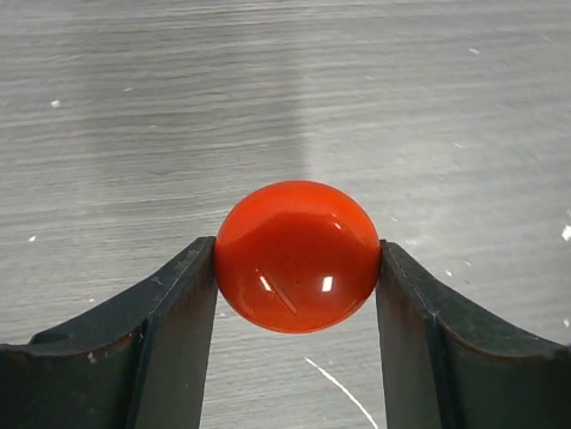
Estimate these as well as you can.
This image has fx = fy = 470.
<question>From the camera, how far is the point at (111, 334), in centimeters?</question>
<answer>8 cm</answer>
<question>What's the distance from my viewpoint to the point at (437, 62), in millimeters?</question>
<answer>252 mm</answer>
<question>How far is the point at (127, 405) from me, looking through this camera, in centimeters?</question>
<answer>7 cm</answer>
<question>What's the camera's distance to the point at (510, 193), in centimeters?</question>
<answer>28 cm</answer>
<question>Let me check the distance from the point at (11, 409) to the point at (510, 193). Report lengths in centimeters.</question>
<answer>28 cm</answer>
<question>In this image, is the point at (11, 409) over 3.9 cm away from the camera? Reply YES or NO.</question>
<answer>YES</answer>
